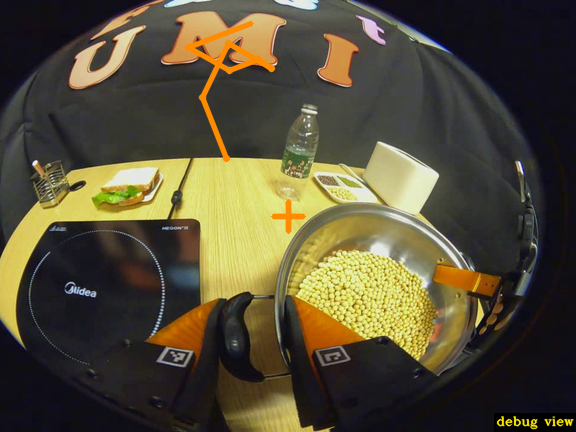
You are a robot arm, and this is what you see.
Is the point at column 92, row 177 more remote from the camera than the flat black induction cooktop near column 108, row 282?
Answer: Yes.
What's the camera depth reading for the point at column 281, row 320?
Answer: 109 millimeters.
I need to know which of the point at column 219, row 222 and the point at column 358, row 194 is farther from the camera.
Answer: The point at column 358, row 194.
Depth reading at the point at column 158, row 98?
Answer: 367 millimeters.
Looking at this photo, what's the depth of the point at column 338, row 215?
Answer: 226 millimeters.
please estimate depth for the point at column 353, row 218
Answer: 239 millimeters.
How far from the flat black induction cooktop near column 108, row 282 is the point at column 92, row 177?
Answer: 495 millimeters.
